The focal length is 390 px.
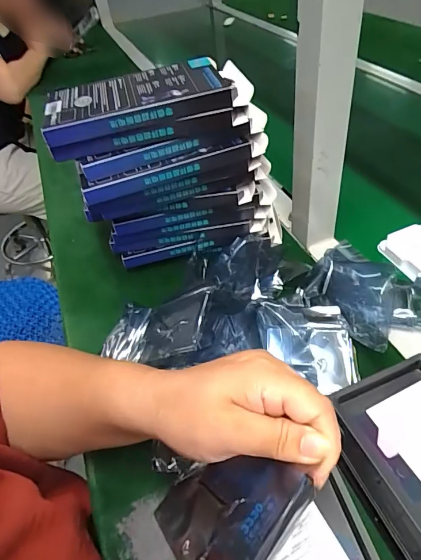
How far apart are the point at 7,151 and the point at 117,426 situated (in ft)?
4.20

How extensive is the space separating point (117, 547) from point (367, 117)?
2.285ft

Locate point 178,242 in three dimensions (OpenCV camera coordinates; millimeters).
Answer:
(-37, -46, 461)

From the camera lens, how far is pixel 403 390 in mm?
290

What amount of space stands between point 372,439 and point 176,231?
0.951 ft

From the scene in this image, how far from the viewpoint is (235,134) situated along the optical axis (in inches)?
14.27

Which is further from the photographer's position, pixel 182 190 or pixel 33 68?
pixel 33 68

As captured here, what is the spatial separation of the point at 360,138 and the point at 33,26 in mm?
1041

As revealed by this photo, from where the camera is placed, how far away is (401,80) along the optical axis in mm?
765

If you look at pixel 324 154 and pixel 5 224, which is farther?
pixel 5 224

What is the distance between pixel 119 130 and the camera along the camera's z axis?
336 mm

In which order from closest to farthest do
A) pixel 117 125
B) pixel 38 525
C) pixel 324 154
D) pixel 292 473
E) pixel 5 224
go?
pixel 292 473
pixel 38 525
pixel 117 125
pixel 324 154
pixel 5 224

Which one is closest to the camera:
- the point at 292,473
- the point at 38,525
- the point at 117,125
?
the point at 292,473

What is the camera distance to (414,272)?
42.8 cm

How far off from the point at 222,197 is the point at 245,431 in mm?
273

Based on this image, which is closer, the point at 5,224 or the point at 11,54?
the point at 11,54

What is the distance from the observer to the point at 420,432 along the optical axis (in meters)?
0.27

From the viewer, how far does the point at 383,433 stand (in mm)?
271

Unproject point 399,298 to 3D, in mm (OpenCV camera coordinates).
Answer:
(206, 20, 411)

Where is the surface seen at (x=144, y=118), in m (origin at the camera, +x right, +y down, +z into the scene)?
(-0.057, -0.142, 0.333)

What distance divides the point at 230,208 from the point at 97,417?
26.3 centimetres

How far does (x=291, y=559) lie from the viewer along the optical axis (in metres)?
0.27

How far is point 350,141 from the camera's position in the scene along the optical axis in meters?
0.59
